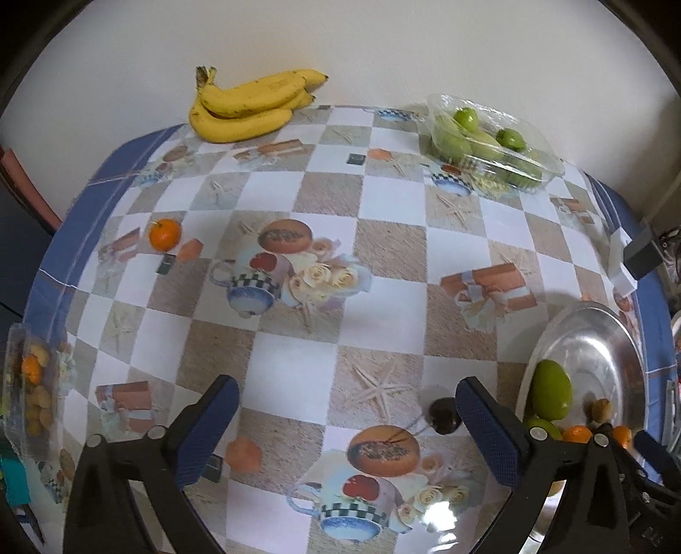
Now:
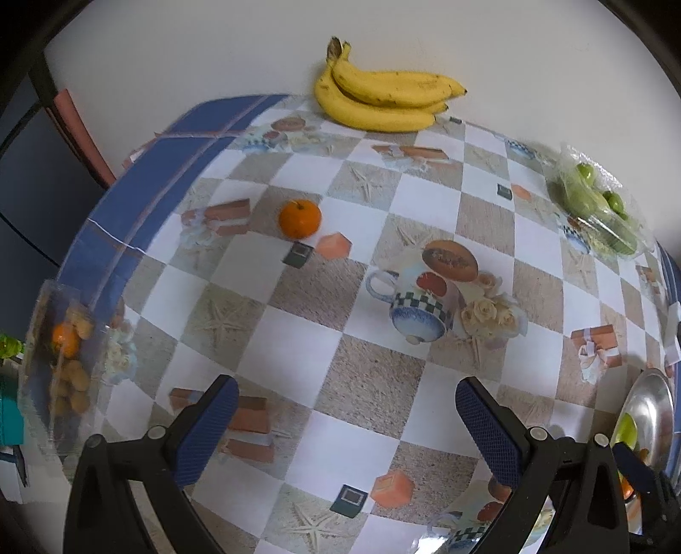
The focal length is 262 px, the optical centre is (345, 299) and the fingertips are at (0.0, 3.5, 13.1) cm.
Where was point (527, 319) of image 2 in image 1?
[371, 275]
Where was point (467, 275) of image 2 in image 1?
[300, 246]
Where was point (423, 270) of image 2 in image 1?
[257, 252]
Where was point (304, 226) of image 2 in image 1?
[164, 240]
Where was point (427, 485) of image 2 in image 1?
[273, 451]
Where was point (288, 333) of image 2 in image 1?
[158, 326]
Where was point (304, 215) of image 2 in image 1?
[163, 232]
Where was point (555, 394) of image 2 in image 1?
[423, 349]
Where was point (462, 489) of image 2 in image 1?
[314, 458]
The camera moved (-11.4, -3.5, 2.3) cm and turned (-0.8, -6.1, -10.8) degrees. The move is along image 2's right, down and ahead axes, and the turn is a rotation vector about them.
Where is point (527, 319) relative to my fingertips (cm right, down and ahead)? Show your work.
In image 1: (371, 275)
Lens distortion: too large to triangulate
Depth by eye ~ 19.3 cm
Right of the camera ~ 16.4 cm
Down from the camera ~ 1.8 cm
From the fingertips = (right, down, depth) - fingertips = (16.4, 1.8, 19.3) - (0.0, 3.5, 13.1) = (16.4, -1.7, 6.2) cm
Between the fingers? no
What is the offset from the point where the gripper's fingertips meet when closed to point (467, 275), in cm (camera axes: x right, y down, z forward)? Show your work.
In image 1: (300, 246)
Lens distortion: too large to triangulate
Depth by eye ~ 21.2 cm
Right of the camera ~ 10.8 cm
Down from the camera ~ -2.2 cm
From the fingertips = (right, down, depth) - fingertips = (10.8, -2.2, 21.2) - (0.0, 3.5, 13.1) = (10.8, -5.7, 8.1) cm
Between the fingers? no
